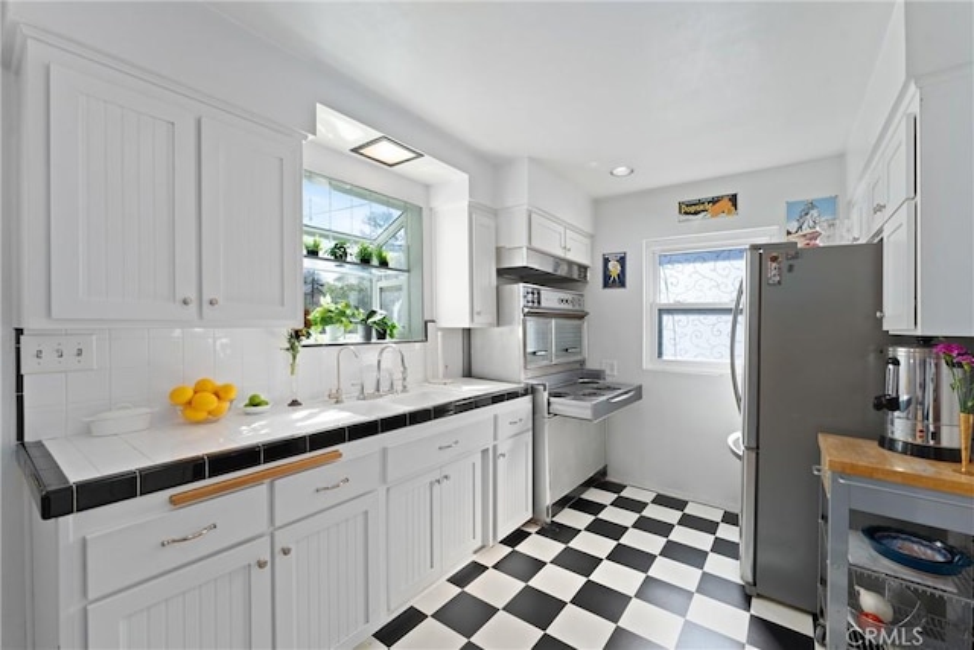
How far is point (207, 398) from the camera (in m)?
1.598
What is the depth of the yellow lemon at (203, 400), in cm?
158.1
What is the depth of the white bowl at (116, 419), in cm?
145.6
